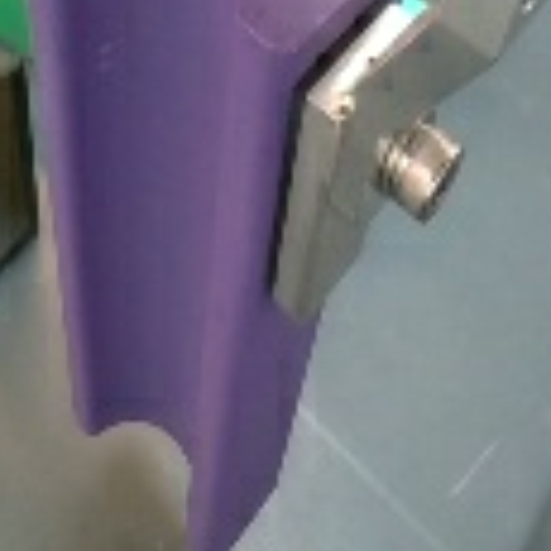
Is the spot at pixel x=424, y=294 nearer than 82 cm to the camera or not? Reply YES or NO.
YES
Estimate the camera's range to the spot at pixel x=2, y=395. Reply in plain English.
Estimated at 27.7 cm.
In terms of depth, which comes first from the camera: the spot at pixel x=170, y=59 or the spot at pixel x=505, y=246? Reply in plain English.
That's the spot at pixel x=170, y=59.
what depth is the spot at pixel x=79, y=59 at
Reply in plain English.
I'd say 14.6 cm.
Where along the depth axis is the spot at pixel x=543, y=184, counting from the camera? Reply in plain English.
Approximately 37.6 cm.
